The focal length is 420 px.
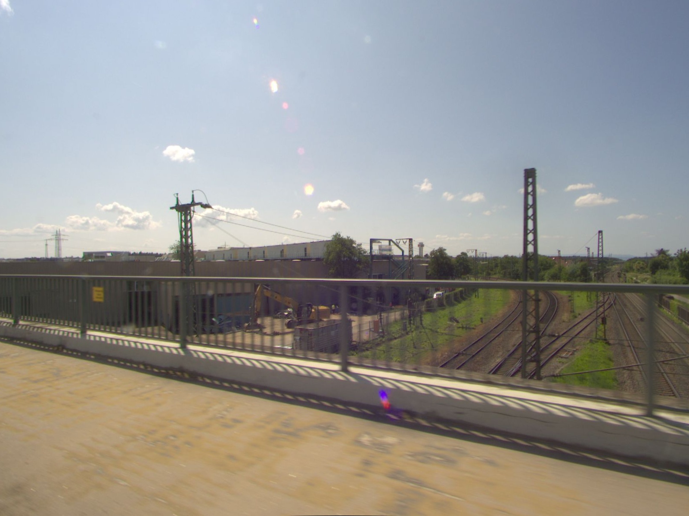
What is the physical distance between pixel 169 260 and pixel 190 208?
48.2 m

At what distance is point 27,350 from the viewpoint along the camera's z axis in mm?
6628

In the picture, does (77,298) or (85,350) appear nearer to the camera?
(85,350)

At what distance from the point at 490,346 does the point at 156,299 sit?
4750 centimetres

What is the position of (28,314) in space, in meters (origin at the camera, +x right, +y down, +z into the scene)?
(-5.85, 1.01, 7.74)

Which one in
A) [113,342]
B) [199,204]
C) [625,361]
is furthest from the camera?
[625,361]

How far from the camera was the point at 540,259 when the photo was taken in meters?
15.8

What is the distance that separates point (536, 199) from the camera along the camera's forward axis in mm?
15705

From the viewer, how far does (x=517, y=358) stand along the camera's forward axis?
42136mm

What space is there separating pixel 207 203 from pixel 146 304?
19023mm

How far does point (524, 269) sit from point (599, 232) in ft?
137

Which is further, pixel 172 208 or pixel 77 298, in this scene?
pixel 172 208

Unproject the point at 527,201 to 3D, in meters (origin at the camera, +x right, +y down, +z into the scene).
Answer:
(6.80, -2.02, 15.82)

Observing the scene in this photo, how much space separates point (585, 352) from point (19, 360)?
162 feet

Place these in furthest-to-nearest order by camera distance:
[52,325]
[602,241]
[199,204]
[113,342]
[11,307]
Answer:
[602,241]
[199,204]
[11,307]
[52,325]
[113,342]

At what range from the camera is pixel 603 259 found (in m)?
49.9

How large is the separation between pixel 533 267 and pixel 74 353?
14384mm

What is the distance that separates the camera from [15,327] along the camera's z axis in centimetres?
767

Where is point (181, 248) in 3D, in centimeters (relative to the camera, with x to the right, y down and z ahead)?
(-916, -49, 2365)

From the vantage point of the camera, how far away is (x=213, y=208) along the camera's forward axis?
2449 centimetres

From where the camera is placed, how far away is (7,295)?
835 centimetres

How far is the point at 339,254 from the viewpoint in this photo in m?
77.9

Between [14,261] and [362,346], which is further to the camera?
[14,261]
